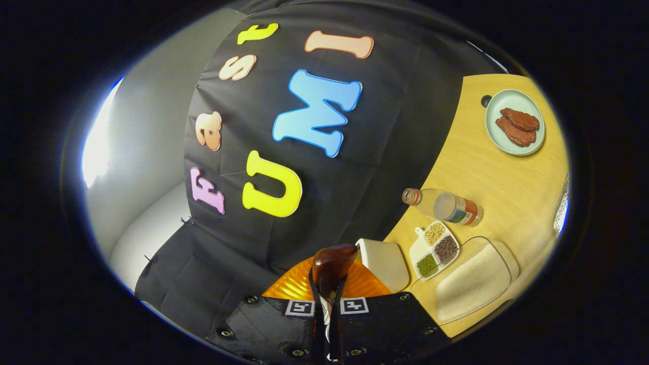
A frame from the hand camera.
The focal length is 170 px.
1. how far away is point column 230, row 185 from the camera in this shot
It's roughly 29.5 in from the lens.
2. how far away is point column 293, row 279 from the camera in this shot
It's roughly 3.6 in from the lens.
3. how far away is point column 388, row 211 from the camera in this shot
It's roughly 26.2 in from the lens.
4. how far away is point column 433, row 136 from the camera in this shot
It's roughly 20.0 in from the lens.
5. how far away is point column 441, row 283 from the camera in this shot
It's roughly 9.9 in from the lens.
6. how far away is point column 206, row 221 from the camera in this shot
It's roughly 32.0 in from the lens.
